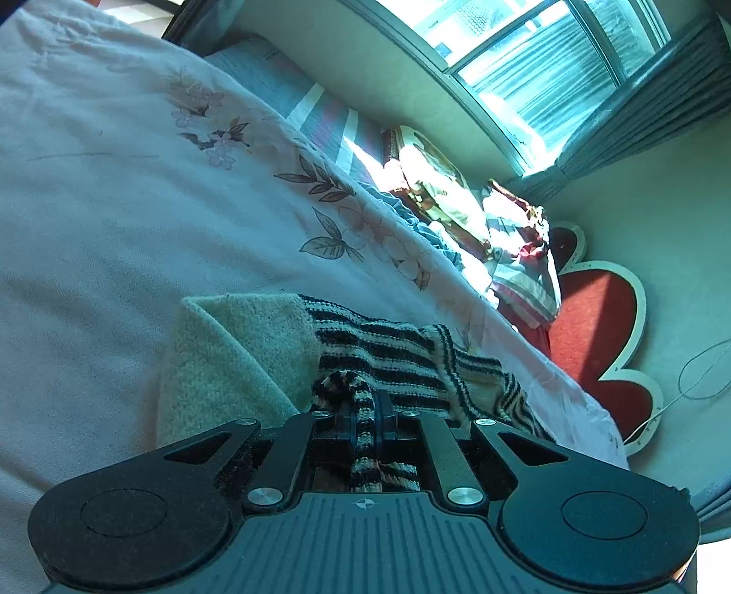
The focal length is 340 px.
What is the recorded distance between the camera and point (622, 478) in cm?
5.6

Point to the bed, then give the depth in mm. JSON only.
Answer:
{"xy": [114, 220], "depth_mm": 119}

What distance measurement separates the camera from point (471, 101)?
1444 millimetres

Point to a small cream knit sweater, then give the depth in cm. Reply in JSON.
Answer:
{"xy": [238, 361], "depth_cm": 12.3}

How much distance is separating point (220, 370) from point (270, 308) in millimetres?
42

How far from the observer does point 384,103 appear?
1.425 m

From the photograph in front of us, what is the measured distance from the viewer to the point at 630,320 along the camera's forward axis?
50.31 inches

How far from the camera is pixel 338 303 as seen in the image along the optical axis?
0.203m

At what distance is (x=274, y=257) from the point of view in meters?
0.184

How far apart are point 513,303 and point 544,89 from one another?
1.268m

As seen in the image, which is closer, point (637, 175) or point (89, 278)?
point (89, 278)

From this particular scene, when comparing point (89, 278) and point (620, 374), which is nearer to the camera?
point (89, 278)

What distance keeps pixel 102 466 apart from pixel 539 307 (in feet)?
5.050

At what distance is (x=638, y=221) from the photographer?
4.758 ft

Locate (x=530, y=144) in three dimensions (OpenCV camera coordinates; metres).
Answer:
(1.041, -1.083, 1.786)

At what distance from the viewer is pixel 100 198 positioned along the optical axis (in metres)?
0.115

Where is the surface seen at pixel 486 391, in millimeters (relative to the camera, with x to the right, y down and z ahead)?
(97, 61, 259)

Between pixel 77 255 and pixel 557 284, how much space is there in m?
1.683

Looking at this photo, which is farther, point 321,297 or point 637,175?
point 637,175
